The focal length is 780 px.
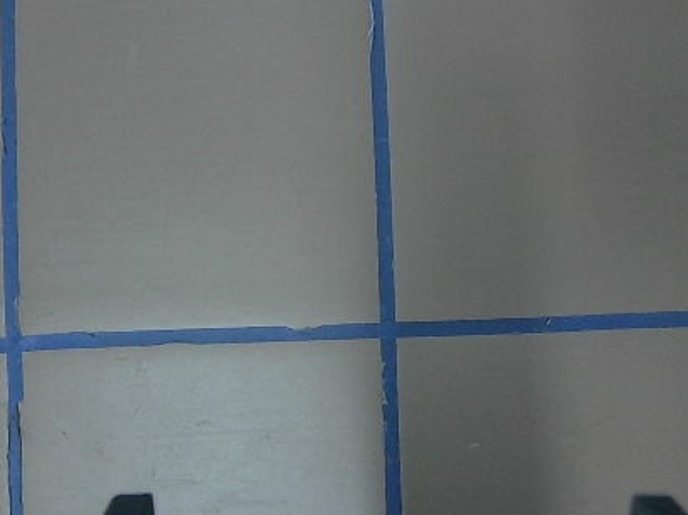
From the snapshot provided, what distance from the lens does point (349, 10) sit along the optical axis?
50.1 centimetres

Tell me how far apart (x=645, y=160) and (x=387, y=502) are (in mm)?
271

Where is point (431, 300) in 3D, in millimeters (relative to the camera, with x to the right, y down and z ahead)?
(56, 27, 498)

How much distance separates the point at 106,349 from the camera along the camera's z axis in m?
0.499

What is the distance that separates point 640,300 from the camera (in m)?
0.498

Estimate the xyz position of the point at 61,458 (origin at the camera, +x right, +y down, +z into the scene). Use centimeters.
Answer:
(-18.0, 12.8, 49.8)

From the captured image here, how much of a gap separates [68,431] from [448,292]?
25.9 centimetres

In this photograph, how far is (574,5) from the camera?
50.1 cm

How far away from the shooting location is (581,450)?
49.7cm

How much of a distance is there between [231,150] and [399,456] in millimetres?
223

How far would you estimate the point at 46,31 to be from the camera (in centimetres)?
50.2

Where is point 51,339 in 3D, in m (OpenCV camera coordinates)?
(-0.188, 0.052, 0.499)

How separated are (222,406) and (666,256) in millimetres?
297

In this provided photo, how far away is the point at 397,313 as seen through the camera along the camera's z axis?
49.9 cm

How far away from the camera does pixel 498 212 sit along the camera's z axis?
19.65 inches

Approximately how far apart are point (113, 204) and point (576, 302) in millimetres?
302

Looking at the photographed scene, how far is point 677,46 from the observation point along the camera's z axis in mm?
500

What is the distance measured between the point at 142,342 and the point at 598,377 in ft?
0.951
